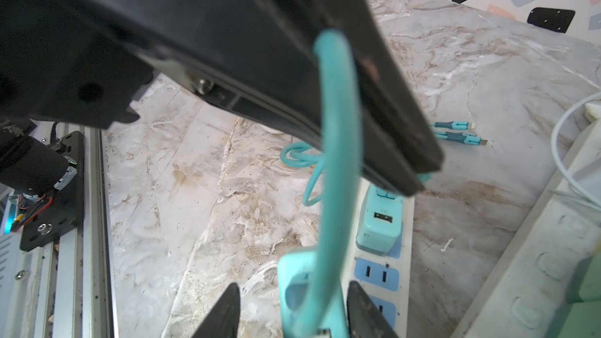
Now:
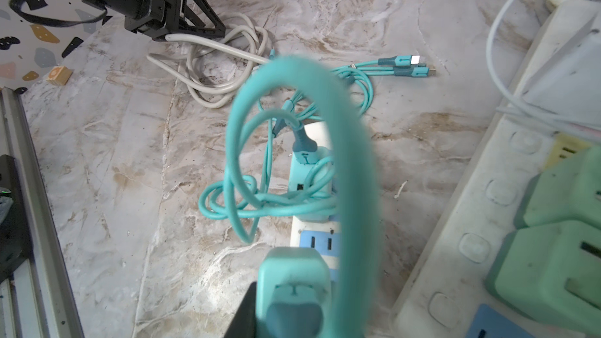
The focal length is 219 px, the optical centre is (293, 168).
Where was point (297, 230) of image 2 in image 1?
[354, 256]
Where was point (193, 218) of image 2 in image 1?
[243, 226]
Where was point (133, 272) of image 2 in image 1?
[177, 264]
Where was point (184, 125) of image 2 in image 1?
[245, 142]
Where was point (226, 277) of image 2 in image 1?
[269, 290]
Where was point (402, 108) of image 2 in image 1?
[450, 172]
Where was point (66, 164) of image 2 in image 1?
[130, 151]
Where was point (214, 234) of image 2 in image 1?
[261, 245]
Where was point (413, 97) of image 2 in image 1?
[461, 165]
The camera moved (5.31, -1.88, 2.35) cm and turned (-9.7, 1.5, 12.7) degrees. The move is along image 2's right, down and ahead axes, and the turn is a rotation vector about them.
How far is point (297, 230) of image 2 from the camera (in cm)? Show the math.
Same point in image 1: (354, 256)
Lens distortion: small, but non-square pixels can throw off triangulation
Depth ≈ 17.4 cm
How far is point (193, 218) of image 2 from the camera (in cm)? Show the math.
Same point in image 1: (243, 226)
Lens distortion: small
With the camera's turn undone = (243, 226) rotated by (9.7, -1.5, -12.7) degrees = (248, 198)
Disparity in x = 248 − 193 = 55 px
Pixels from centre = 248 − 293 = -45 px
Depth = (focal length × move right − pixels from centre × move ahead) / disparity = (219 × 5.31 − (-45) × 2.35) / 55 = (1162.89 − (-105.75)) / 55 = 1268.64 / 55 = 23.1 cm
